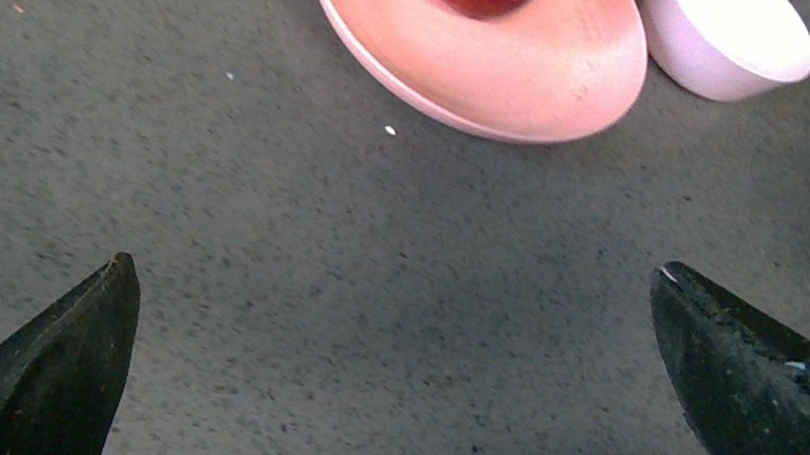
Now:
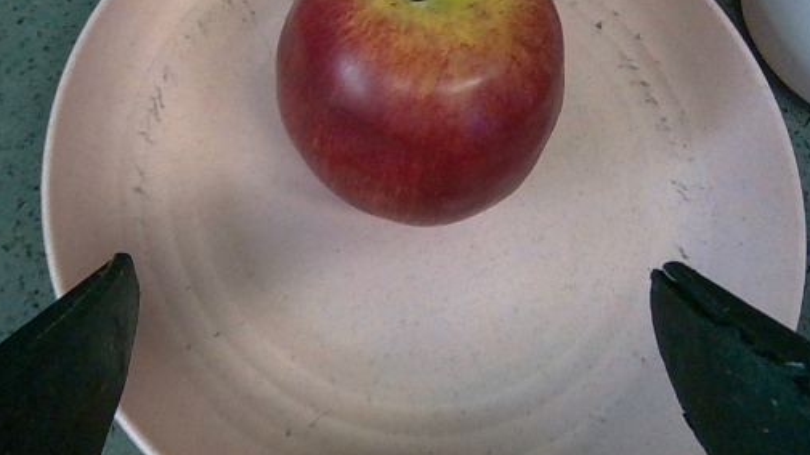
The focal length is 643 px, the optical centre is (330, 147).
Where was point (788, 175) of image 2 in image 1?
[642, 59]
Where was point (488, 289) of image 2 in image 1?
[490, 64]
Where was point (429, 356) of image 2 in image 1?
[457, 75]
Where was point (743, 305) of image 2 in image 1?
on the gripper
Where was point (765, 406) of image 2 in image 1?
on the gripper
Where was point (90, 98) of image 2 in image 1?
out of view
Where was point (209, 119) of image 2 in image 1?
out of view
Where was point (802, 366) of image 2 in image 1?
on the gripper
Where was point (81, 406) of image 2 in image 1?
on the gripper
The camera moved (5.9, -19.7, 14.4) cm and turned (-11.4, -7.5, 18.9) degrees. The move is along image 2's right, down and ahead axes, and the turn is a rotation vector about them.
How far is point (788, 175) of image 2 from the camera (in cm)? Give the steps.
Same point in image 1: (642, 59)
Lens distortion: small
With the camera's turn undone = (642, 59) rotated by (11.4, 7.5, -18.9) degrees = (702, -216)
Shift in y = -216 - 175 = -391 px
Pixels from centre = -216 - 147 = -363 px
Depth = (focal length * move down - pixels from centre * move ahead) / shift = (643 * (-19.7) - (-363) * 14.4) / (-391) = (-12667.1 - (-5227.2)) / (-391) = -7439.9 / (-391) = 19.0 cm
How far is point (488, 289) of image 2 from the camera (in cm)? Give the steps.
Same point in image 1: (490, 64)
Lens distortion: small
With the camera's turn undone = (490, 64) rotated by (11.4, 7.5, -18.9) degrees = (532, -143)
Shift in y = -143 - 289 = -432 px
Pixels from centre = -143 - 147 = -290 px
Depth = (focal length * move down - pixels from centre * move ahead) / shift = (643 * (-19.7) - (-290) * 14.4) / (-432) = (-12667.1 - (-4176)) / (-432) = -8491.1 / (-432) = 19.7 cm
